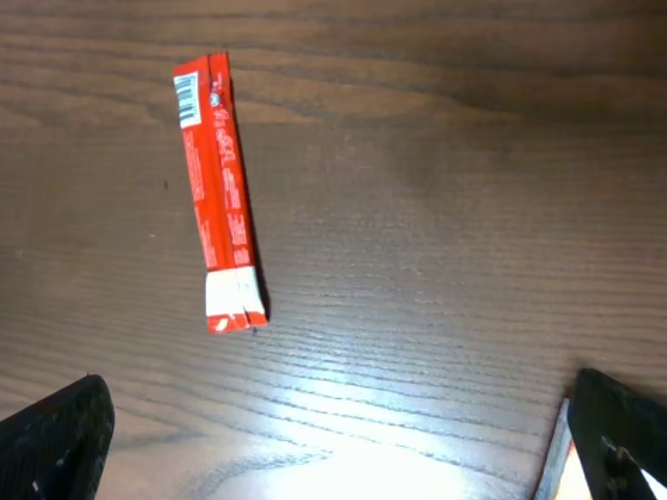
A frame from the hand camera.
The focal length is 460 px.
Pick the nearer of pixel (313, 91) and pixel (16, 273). pixel (313, 91)
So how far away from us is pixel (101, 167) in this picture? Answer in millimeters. 279 mm
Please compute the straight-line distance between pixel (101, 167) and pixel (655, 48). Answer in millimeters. 302 mm
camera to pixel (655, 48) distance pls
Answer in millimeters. 205 mm
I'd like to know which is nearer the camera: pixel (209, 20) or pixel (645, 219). pixel (645, 219)
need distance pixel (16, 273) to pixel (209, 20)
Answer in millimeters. 205 mm
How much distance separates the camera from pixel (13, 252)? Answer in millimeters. 297 mm
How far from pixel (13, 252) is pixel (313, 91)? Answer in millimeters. 225 mm
